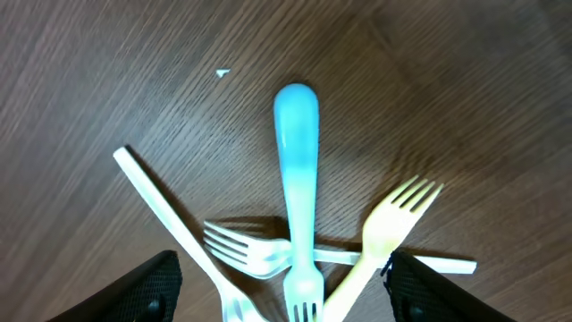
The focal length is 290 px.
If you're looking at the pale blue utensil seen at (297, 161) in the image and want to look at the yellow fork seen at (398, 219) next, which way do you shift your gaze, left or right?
right
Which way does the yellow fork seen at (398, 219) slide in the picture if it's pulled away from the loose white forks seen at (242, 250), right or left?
right
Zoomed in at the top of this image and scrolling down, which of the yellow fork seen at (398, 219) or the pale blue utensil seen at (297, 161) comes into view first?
the pale blue utensil
